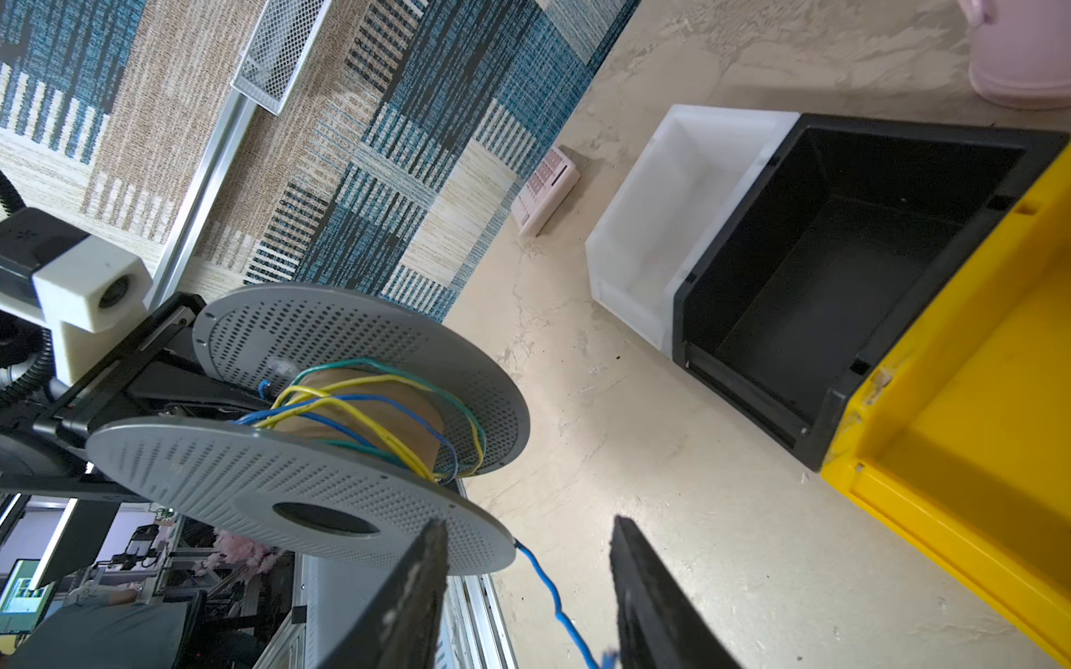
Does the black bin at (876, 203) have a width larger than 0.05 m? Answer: yep
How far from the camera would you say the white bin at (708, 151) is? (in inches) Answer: It's about 14.2 in away.
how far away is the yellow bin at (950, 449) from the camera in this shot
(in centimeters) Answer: The yellow bin at (950, 449) sits about 21.0 cm away.
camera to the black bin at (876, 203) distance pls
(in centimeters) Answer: 27.2 cm.
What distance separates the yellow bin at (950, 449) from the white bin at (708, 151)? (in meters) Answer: roughly 0.276 m
